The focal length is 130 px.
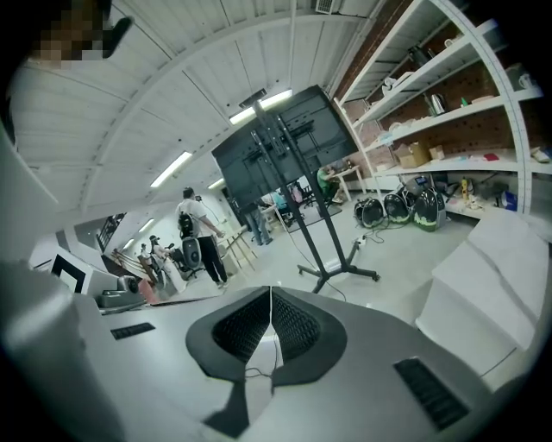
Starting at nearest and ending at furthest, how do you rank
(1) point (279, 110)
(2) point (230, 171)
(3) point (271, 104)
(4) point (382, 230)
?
(1) point (279, 110) → (2) point (230, 171) → (4) point (382, 230) → (3) point (271, 104)

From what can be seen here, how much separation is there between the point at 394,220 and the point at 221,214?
14.897 ft

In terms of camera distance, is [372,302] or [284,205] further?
[284,205]

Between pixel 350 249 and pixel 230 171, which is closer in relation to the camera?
pixel 230 171

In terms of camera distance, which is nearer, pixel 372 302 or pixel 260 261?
pixel 372 302

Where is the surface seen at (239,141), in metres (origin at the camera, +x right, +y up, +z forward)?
(-0.329, 0.763, 1.103)

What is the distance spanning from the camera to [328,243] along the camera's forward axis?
1.87 m

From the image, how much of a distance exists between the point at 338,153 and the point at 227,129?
2.83m

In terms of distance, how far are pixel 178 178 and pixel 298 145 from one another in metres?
3.51

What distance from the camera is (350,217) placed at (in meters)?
2.28

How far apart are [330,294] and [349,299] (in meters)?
0.18

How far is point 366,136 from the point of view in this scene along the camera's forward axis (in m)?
2.03

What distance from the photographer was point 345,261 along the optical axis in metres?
1.05

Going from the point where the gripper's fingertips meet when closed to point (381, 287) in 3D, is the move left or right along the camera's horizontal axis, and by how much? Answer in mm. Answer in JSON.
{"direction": "right", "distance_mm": 840}

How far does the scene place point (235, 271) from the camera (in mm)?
2447

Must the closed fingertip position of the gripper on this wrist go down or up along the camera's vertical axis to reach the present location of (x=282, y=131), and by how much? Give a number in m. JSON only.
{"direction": "up", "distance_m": 0.748}

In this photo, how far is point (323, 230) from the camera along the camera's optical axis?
2378 millimetres

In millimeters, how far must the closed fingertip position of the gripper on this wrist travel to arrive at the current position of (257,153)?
1113

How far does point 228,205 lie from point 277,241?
99.70 inches

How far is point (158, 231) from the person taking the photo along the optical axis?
3.85 metres

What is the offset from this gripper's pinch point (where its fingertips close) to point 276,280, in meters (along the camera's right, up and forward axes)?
(0.035, -0.704, 1.496)

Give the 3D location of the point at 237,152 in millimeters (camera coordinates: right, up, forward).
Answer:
(-318, 606, 1040)

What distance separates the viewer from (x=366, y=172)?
2700 millimetres

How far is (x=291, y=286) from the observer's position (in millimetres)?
1370

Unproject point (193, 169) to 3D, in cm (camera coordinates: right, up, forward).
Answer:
(-223.4, 145.6, 316.9)

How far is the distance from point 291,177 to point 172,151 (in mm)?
2826

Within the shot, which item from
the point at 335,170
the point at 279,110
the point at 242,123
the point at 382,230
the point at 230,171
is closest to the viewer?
the point at 279,110
